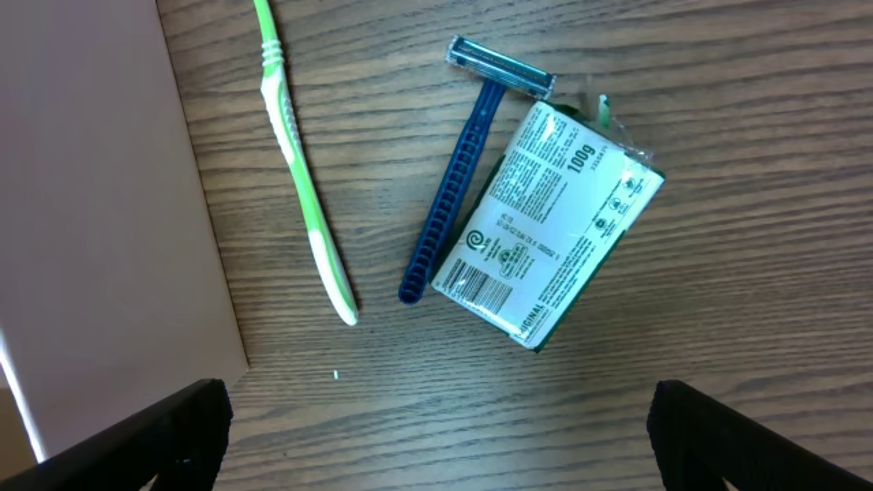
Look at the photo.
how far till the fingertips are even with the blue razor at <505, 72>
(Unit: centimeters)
11.2 centimeters
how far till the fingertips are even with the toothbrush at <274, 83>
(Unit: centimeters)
12.8 centimeters
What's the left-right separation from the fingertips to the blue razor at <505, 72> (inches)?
right: 1.1 inches
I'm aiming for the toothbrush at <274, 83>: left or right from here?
left
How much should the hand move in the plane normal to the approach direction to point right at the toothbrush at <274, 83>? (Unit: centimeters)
left: 6.8 centimeters; up: 5.5 centimeters
